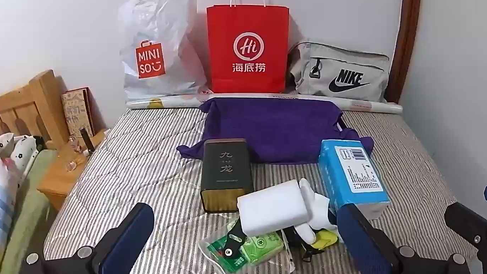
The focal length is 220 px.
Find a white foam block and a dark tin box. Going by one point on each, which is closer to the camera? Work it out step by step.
White foam block: pixel (272, 210), depth ≈ 25.0 cm
Dark tin box: pixel (227, 176), depth ≈ 33.0 cm
Compare the depths: 25.0 < 33.0
Closer: white foam block
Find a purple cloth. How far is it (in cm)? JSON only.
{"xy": [270, 130], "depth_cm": 52.4}
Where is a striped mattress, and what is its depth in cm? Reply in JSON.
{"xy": [164, 144], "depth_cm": 48.7}
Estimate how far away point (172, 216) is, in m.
0.34
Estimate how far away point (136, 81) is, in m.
0.57
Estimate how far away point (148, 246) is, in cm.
29.0
